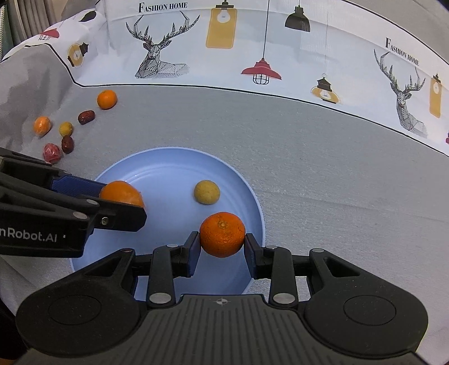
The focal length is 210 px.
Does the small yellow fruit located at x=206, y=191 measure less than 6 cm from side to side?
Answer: yes
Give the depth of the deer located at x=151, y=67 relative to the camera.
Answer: approximately 39.5 cm
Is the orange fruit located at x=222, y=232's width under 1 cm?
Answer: no
